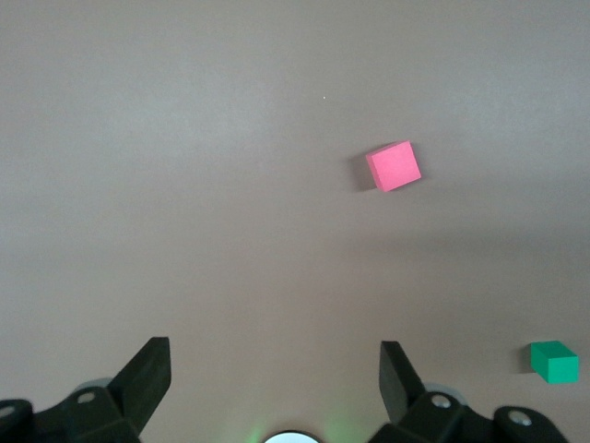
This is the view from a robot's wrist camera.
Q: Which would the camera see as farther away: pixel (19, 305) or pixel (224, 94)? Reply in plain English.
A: Probably pixel (19, 305).
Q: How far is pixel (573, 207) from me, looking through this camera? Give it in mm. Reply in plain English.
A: It's 592 millimetres away.
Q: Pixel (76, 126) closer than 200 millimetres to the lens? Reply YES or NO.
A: NO
